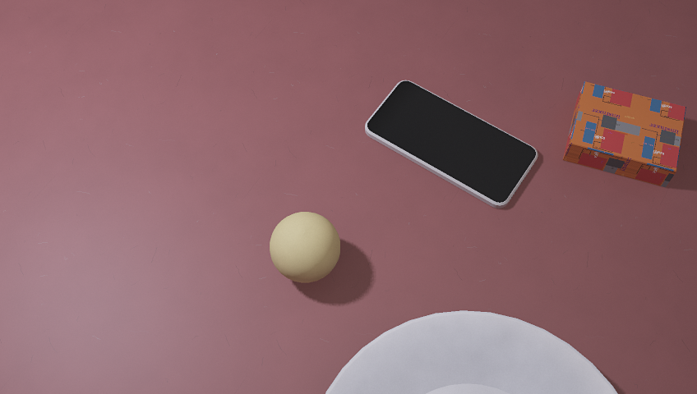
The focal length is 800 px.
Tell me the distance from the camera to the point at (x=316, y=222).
24.5 in.
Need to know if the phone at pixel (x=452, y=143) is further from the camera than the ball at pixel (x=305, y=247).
Yes.
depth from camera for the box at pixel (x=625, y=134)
27.2 in.
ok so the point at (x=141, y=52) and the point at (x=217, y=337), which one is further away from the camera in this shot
The point at (x=141, y=52).
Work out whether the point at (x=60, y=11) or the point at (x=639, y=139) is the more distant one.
The point at (x=60, y=11).
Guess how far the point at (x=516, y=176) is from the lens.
27.3 in.
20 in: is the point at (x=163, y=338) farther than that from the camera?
Yes.
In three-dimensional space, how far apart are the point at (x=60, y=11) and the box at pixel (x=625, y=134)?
21.7 in.
